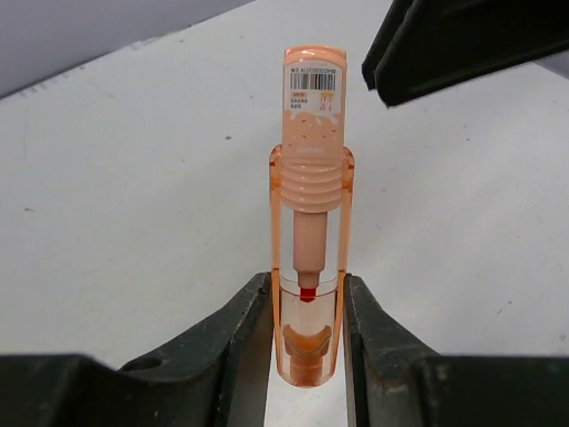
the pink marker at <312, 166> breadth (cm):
2.5
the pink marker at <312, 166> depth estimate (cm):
13.0
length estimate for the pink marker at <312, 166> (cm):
10.9
